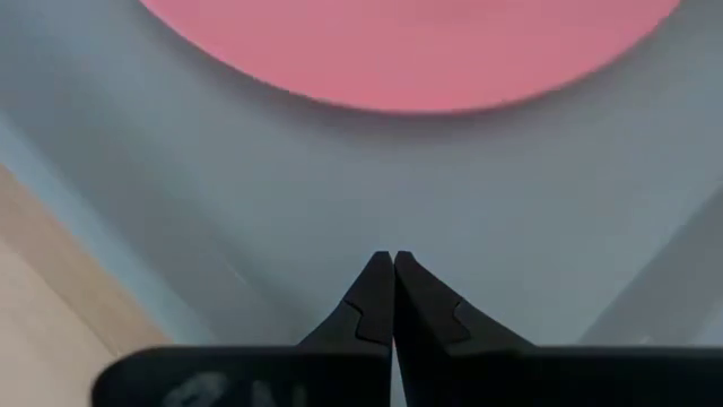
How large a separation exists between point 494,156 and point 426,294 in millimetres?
87

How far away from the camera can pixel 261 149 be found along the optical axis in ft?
0.452

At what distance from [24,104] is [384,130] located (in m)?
0.133

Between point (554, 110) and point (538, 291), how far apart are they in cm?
7.2

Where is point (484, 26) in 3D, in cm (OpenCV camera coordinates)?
(4.5, -6.4, 13.1)

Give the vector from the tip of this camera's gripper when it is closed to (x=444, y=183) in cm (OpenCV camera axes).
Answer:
(2.3, -2.6, 3.2)

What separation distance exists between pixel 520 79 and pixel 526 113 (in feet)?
0.068

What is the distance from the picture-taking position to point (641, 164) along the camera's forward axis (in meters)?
0.144

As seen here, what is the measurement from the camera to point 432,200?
0.140 meters

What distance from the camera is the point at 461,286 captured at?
0.456 feet

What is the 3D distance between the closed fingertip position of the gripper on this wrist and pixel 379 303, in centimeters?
4.0

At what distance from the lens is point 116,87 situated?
136 mm

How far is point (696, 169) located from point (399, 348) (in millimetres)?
147

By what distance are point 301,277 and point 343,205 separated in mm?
31

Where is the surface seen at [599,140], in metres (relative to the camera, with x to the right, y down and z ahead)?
(0.097, -0.025, 0.145)

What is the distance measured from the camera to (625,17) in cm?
13.1

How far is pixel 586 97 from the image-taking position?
5.74 inches

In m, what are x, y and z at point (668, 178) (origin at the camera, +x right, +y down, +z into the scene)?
(0.124, -0.010, 0.144)

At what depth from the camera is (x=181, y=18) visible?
124 millimetres

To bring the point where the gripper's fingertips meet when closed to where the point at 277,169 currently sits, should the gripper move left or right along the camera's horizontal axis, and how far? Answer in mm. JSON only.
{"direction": "left", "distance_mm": 42}

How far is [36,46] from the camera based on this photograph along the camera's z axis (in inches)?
5.31

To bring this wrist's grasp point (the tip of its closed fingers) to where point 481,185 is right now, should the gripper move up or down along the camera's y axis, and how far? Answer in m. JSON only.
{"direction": "up", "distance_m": 0.025}
